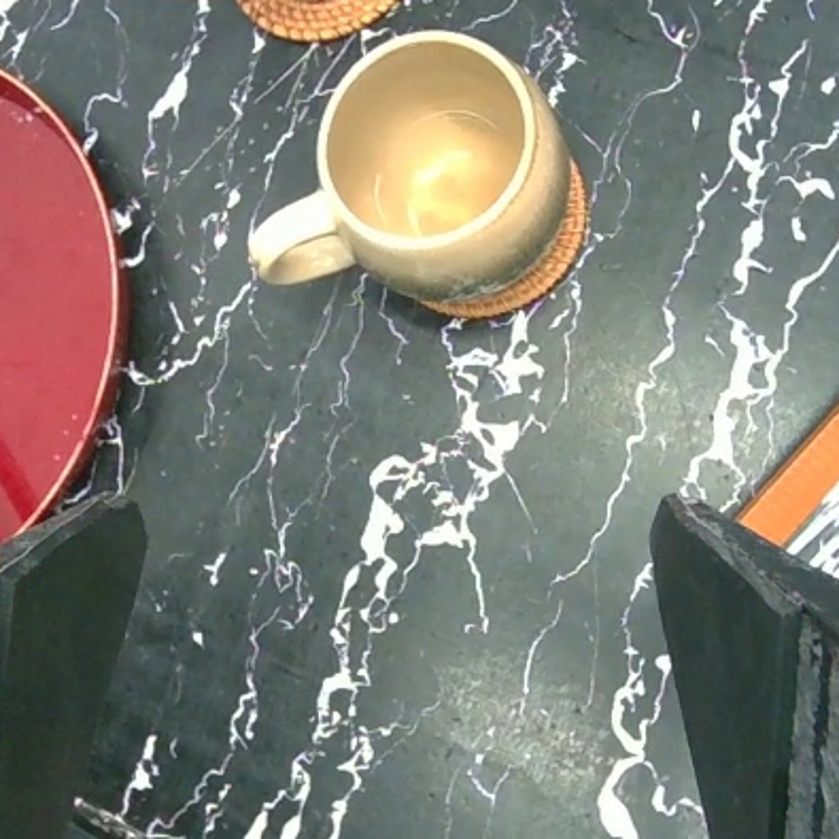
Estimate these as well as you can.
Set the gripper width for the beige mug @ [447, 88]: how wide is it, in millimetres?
About 100 mm, judging by the image.

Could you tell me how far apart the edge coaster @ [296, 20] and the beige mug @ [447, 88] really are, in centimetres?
Roughly 13.4 cm.

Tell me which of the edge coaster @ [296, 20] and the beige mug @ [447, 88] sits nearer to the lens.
The beige mug, I think.

